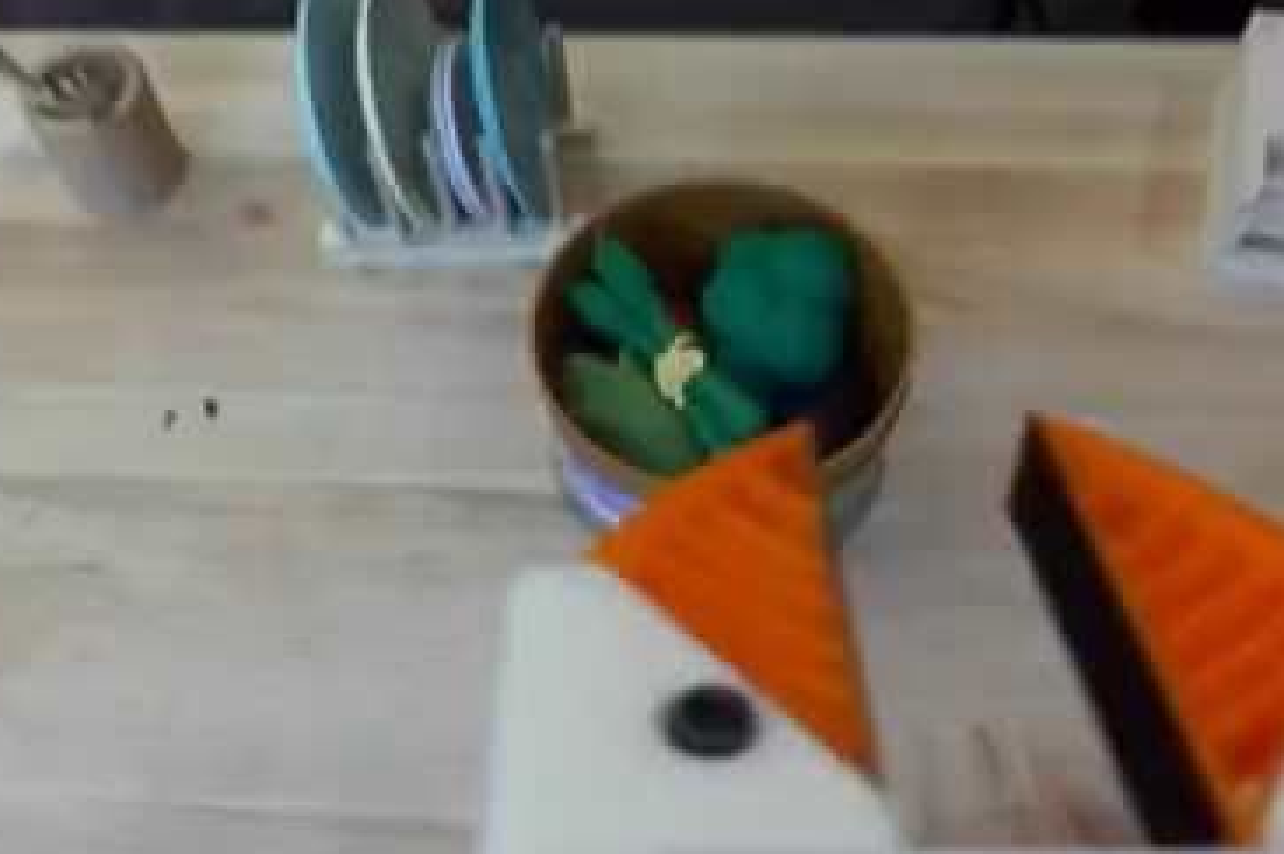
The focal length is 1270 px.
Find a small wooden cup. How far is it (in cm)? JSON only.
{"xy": [103, 127], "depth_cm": 59.0}
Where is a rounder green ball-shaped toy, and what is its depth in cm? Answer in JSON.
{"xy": [778, 295], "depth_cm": 46.4}
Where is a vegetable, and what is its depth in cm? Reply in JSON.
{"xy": [645, 369], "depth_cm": 49.2}
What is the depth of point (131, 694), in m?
0.51
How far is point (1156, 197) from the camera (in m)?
0.60
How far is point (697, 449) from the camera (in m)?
0.47
